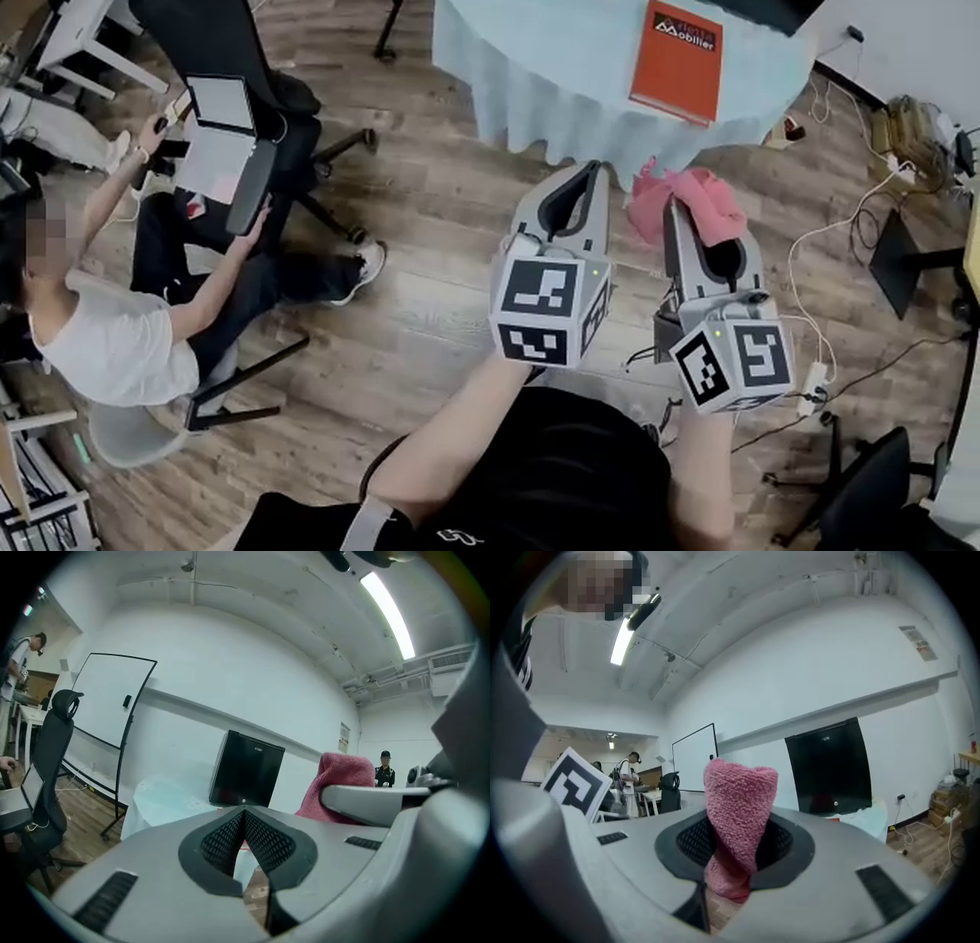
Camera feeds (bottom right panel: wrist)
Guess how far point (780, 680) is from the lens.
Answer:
Point (780, 680) is at a depth of 1.112m.
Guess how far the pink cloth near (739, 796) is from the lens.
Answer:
The pink cloth near (739, 796) is at a depth of 0.062m.
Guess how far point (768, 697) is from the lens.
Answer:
Point (768, 697) is at a depth of 1.191m.
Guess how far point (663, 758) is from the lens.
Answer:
Point (663, 758) is at a depth of 2.533m.
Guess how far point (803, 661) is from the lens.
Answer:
Point (803, 661) is at a depth of 0.960m.
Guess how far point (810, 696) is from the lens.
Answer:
Point (810, 696) is at a depth of 0.951m.
